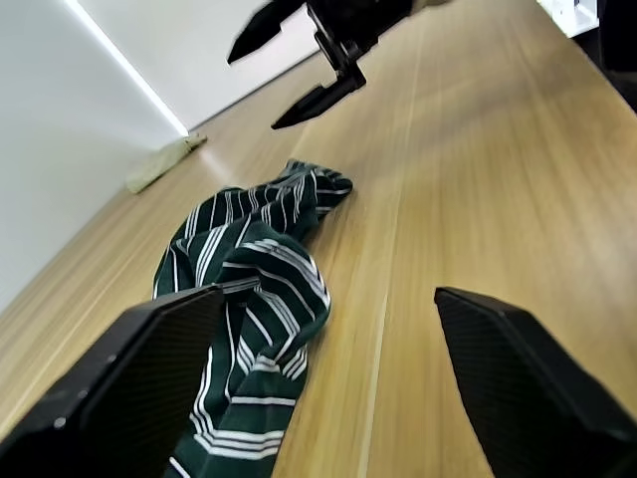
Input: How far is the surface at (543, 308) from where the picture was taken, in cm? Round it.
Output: 15cm
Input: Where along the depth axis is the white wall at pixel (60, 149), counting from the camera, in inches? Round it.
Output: 27in
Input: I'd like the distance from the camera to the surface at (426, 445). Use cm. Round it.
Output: 13cm
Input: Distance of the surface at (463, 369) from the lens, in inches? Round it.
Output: 3in
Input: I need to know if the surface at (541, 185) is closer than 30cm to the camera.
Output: yes
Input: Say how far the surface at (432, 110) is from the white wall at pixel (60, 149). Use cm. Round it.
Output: 82cm
